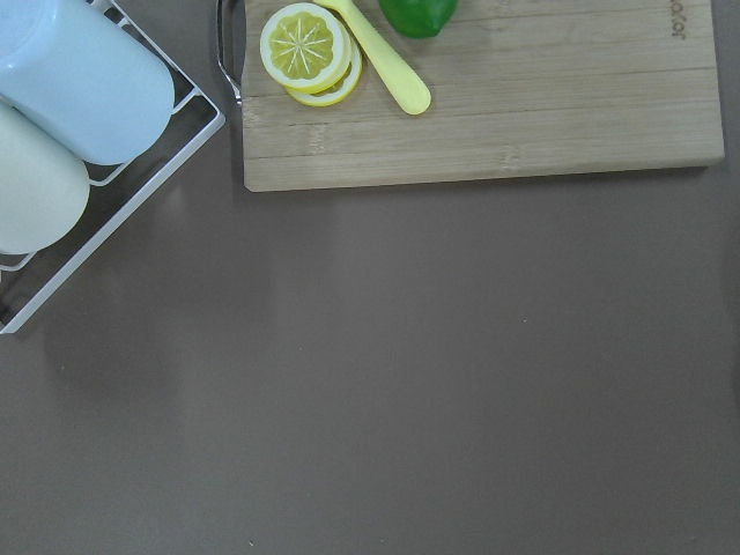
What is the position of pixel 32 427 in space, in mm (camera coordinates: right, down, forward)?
(-247, 107, 393)

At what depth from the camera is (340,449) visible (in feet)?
1.247

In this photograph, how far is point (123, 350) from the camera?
1.287ft

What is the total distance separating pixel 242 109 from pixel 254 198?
63 millimetres

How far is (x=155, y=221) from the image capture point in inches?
15.61

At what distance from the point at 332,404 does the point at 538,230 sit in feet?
0.626

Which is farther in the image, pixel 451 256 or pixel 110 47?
pixel 451 256

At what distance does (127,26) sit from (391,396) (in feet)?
1.100

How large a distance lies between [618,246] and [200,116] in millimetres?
314

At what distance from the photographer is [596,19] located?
0.372m

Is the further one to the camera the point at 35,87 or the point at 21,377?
the point at 21,377

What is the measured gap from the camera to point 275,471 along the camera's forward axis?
1.252 ft

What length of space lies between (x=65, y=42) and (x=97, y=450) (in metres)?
0.278

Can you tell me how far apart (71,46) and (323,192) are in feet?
0.593

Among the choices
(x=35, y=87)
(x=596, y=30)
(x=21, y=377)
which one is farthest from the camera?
(x=21, y=377)

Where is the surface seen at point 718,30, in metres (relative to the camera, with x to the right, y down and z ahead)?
(0.250, -0.180, 0.383)

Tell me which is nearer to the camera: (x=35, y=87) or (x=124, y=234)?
(x=35, y=87)

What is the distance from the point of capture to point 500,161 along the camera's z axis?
371mm

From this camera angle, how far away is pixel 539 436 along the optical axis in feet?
1.225

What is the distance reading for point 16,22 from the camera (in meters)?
0.241

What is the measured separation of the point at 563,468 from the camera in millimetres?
371

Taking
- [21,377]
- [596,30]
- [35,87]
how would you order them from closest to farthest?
[35,87]
[596,30]
[21,377]

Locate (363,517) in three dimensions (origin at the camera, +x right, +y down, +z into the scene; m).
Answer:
(-0.005, 0.166, 0.377)
